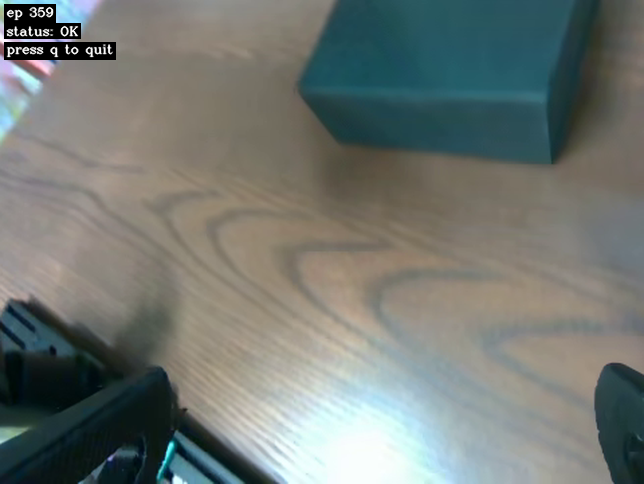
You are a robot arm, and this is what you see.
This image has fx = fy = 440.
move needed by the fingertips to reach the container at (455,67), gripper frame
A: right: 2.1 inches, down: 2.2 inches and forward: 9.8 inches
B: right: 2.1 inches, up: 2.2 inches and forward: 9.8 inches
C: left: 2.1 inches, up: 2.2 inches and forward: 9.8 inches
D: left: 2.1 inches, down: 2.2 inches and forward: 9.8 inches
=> B
